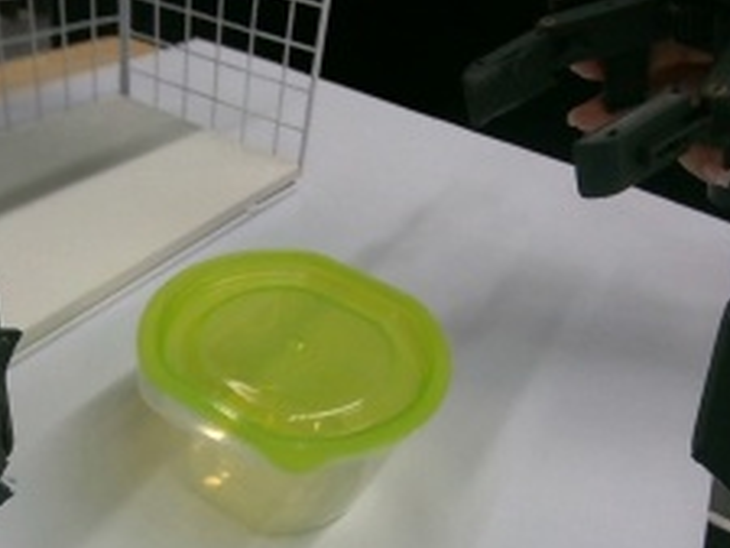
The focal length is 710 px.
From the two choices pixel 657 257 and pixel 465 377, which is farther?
pixel 657 257

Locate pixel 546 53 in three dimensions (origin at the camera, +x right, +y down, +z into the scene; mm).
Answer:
(71, -88, 292)

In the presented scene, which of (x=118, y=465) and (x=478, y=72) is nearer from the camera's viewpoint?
(x=118, y=465)

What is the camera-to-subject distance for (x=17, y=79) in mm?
491

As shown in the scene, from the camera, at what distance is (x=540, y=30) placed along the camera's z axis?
294mm

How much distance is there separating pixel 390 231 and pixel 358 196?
46 millimetres

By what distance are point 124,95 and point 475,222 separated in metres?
0.267

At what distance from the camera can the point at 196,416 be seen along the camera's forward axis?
203mm

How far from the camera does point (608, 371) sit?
369 millimetres

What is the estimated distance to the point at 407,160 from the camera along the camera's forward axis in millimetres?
534

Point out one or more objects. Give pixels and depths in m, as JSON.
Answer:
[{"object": "lime-green lid", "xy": [293, 377], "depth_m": 0.237}]

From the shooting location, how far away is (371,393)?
23.5 cm

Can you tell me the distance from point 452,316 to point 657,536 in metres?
0.142

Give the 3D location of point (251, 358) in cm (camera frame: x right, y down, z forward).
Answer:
(-4.0, 2.9, 24.1)

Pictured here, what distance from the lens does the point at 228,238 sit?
39.7 cm

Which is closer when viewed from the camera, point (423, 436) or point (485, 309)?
point (423, 436)

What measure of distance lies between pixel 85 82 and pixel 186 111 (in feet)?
0.258

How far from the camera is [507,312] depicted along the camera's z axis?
39.4 cm
